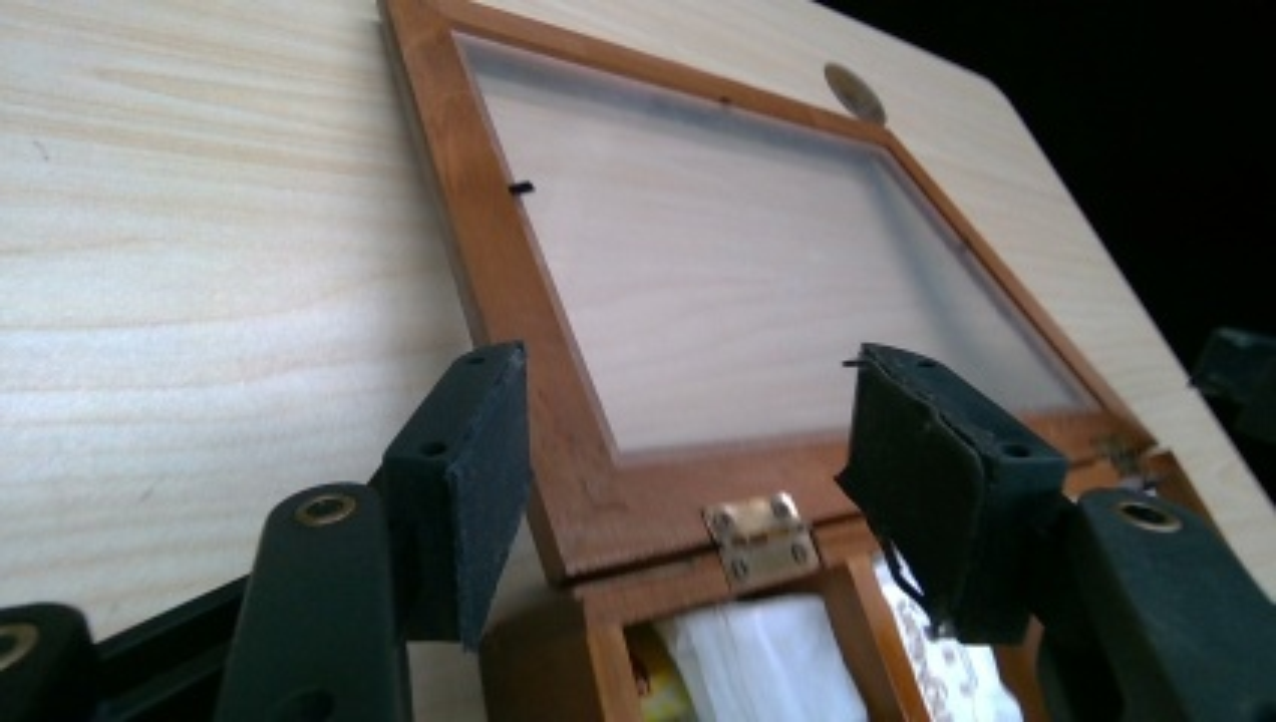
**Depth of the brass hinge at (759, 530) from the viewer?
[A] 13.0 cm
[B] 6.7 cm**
[A] 13.0 cm

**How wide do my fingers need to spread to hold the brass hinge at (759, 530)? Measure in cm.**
1.6 cm

